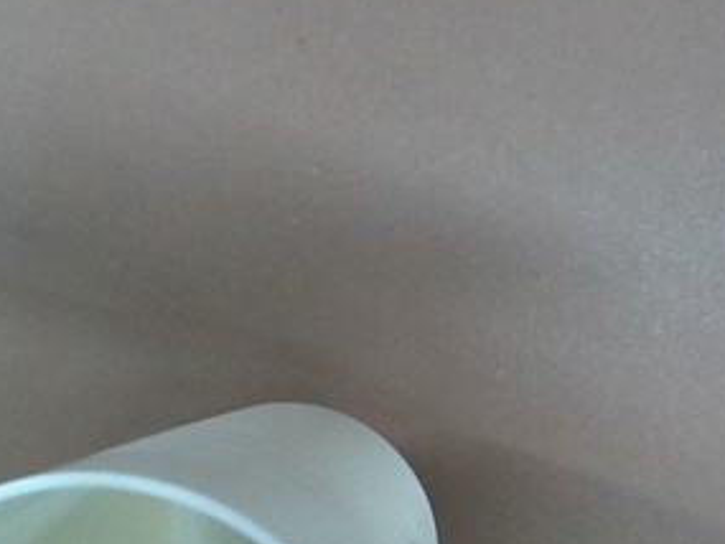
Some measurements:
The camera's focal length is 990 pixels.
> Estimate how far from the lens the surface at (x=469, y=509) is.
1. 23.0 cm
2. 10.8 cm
1.
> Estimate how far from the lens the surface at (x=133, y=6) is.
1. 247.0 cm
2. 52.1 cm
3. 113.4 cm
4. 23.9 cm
4.
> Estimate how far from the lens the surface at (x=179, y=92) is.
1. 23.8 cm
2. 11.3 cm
1.
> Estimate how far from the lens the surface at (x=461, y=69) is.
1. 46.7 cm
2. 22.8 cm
2.
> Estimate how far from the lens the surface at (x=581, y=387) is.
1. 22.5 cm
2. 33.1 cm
1.
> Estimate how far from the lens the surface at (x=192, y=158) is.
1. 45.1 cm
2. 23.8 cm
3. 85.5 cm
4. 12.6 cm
2.
